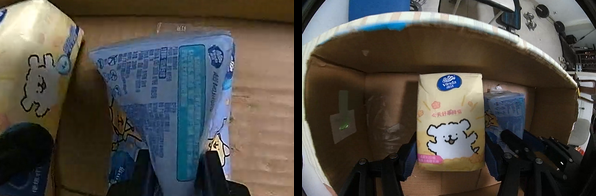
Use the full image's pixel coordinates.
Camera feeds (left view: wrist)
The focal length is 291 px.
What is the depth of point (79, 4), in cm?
14.5
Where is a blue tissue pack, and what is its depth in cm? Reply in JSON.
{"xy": [173, 104], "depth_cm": 10.2}
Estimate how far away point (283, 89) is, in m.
0.145
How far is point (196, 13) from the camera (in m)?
0.146
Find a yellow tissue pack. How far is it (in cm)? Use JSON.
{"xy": [14, 85], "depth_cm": 11.6}
